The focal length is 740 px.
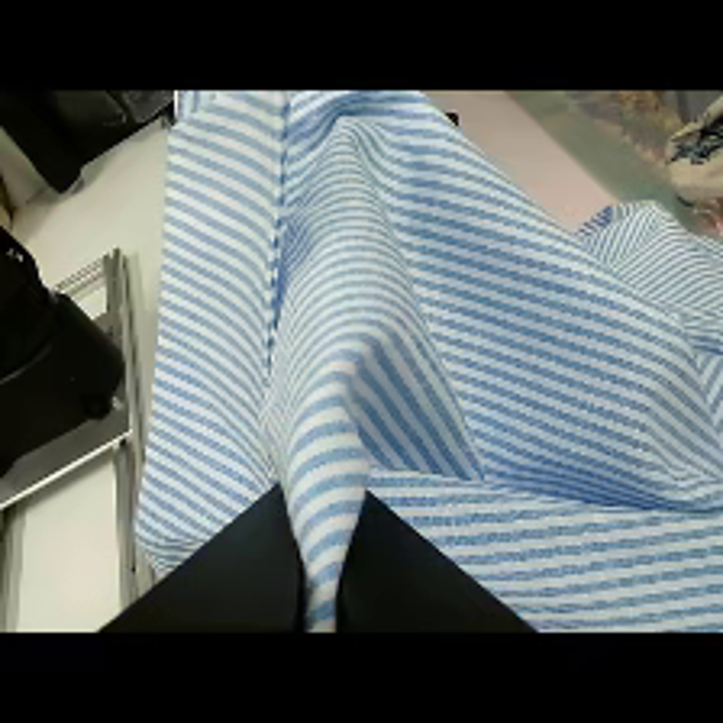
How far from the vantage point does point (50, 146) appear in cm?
105.2

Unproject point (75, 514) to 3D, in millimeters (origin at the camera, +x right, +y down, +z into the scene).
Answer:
(-189, 90, 589)

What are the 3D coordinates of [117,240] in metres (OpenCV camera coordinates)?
(-0.232, -0.192, 0.879)

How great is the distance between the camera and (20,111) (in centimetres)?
102.4

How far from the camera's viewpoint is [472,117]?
2.279 ft

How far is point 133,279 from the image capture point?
794mm

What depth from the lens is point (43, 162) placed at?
1058mm

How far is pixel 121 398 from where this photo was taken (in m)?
0.647

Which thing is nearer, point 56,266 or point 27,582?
point 27,582

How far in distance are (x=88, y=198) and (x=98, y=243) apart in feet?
0.479

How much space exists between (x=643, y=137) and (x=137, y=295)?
19.21 inches

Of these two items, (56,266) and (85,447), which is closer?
(85,447)

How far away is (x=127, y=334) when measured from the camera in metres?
0.712

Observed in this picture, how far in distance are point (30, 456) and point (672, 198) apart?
1.800 feet

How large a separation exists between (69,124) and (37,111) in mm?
45

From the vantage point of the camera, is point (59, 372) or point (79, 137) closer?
point (59, 372)

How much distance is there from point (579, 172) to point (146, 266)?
448 mm

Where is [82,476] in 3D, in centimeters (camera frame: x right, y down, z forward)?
(-19.3, 6.2, 61.8)

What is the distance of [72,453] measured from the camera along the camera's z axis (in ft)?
2.050

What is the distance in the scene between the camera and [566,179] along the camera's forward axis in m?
0.578

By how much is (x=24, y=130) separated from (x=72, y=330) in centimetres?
56.8
